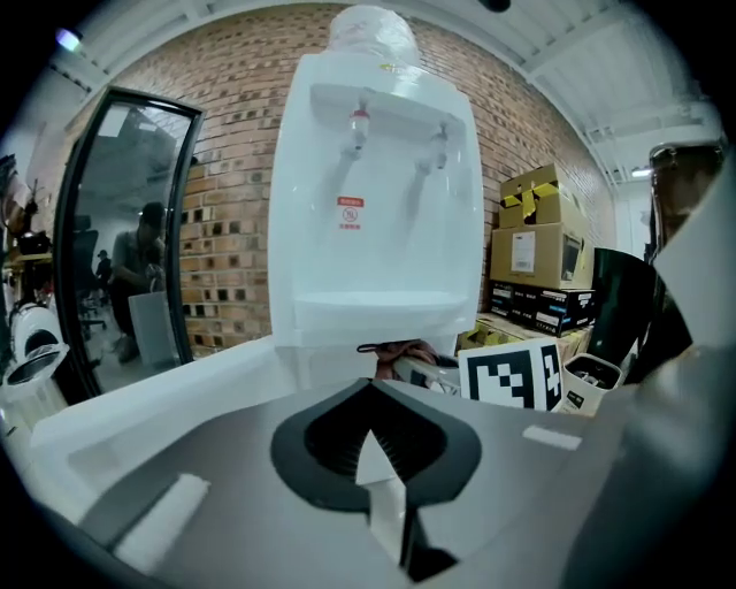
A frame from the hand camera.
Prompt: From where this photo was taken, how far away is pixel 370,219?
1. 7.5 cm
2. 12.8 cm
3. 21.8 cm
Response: 3. 21.8 cm

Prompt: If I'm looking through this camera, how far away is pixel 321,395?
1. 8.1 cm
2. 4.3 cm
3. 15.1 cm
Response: 1. 8.1 cm

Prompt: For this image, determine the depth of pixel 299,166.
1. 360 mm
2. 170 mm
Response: 2. 170 mm

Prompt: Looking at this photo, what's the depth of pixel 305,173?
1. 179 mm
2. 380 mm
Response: 1. 179 mm

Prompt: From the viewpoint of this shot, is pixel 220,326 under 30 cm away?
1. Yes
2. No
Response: 2. No

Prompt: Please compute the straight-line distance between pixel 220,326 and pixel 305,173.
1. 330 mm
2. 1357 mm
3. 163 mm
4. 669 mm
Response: 4. 669 mm

